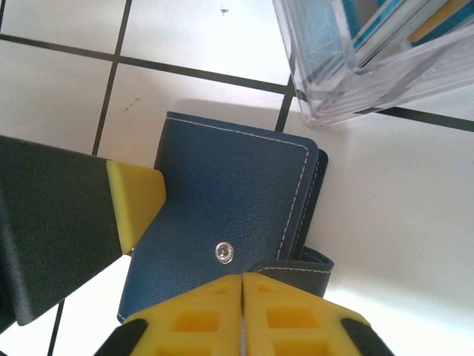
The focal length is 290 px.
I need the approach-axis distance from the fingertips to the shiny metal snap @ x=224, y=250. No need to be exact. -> 3 cm
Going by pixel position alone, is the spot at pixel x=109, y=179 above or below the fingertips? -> above
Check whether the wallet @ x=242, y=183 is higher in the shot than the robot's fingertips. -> yep
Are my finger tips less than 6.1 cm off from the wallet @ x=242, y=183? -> yep
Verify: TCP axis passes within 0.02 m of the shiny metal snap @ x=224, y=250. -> yep
